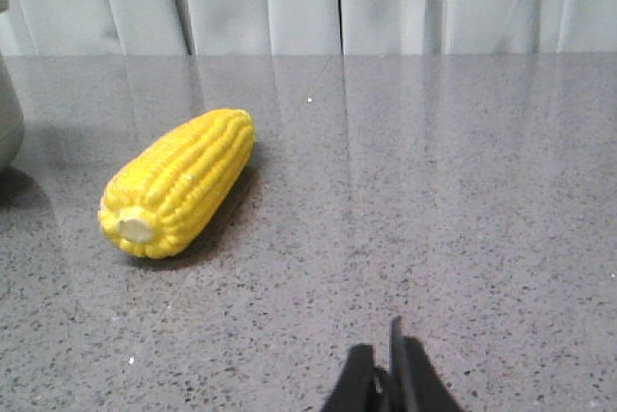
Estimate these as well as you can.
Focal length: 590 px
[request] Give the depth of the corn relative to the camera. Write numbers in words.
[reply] Twenty-nine centimetres
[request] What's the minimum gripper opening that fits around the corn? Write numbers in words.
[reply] Five centimetres
